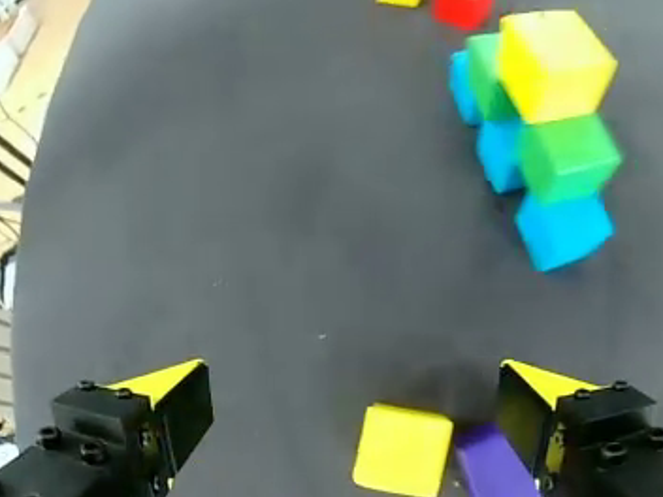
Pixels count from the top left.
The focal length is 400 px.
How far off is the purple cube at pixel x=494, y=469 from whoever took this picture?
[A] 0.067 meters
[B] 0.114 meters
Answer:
B
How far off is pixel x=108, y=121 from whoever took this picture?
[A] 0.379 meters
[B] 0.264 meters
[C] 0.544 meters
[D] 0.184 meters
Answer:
B
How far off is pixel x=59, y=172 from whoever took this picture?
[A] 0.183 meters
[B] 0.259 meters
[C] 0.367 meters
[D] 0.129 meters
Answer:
B
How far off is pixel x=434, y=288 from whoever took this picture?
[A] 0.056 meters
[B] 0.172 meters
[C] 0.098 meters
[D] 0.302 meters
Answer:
B
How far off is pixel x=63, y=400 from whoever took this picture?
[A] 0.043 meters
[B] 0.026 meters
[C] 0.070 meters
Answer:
C
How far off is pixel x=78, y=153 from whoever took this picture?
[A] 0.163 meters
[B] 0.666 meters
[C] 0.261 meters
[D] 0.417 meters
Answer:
C
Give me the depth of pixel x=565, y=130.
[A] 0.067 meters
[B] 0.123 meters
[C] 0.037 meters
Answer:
B
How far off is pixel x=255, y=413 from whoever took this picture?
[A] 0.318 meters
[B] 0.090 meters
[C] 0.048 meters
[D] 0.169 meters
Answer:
D
